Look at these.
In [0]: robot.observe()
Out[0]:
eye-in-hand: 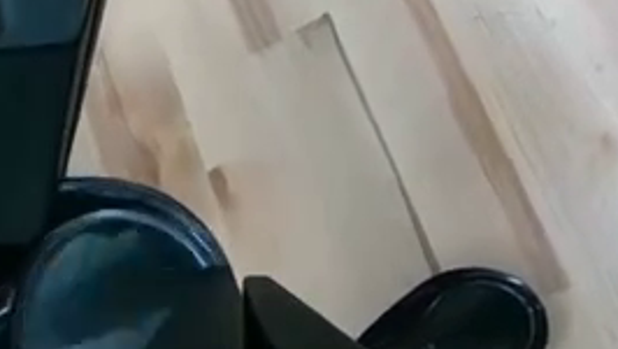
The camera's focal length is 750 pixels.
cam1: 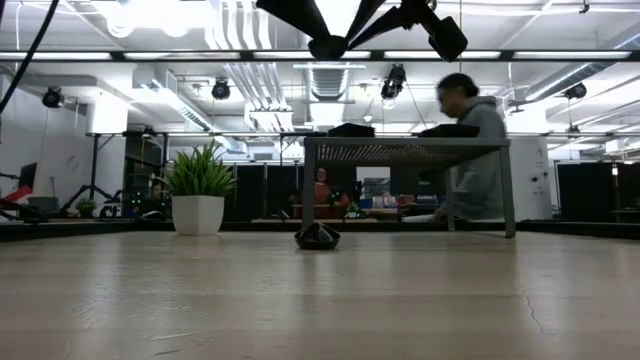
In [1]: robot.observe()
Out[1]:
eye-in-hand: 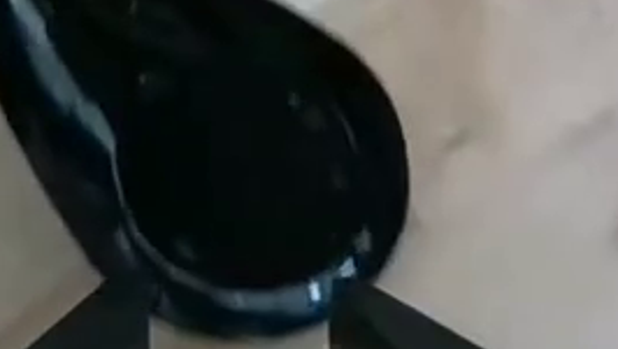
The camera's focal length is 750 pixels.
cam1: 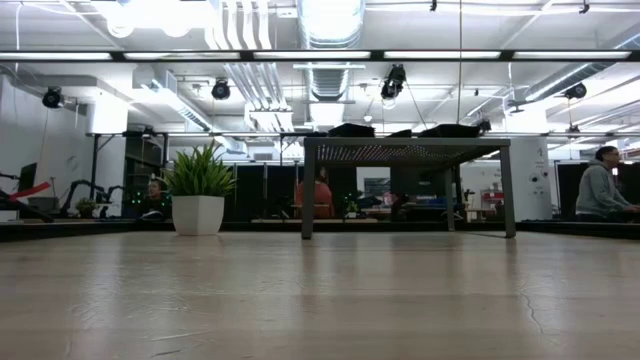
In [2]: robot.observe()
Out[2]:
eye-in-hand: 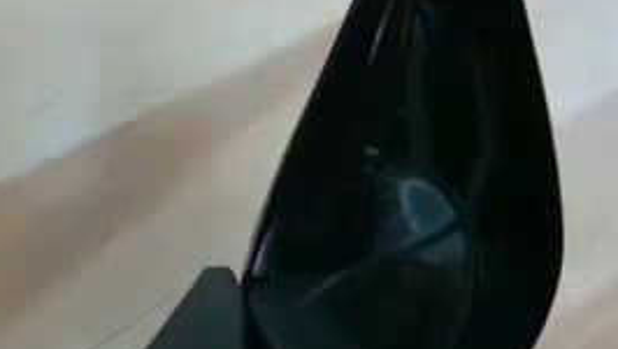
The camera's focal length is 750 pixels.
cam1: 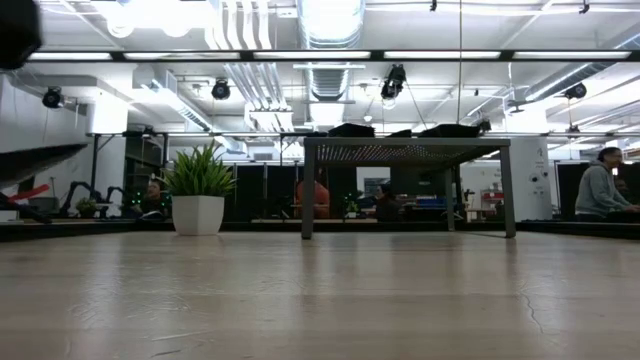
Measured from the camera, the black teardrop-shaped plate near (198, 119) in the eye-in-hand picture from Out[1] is 10.9 cm away.
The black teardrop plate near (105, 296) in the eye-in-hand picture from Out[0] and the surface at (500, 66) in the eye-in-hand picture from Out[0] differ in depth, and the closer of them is the black teardrop plate near (105, 296) in the eye-in-hand picture from Out[0].
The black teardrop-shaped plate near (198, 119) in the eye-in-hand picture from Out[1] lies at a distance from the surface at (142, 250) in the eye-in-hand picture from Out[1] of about 2.2 cm.
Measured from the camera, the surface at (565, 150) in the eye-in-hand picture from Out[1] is 14.6 cm away.
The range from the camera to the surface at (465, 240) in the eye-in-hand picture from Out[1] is 14.5 cm.
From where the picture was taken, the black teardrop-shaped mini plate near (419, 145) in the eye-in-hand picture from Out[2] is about 10.2 cm away.
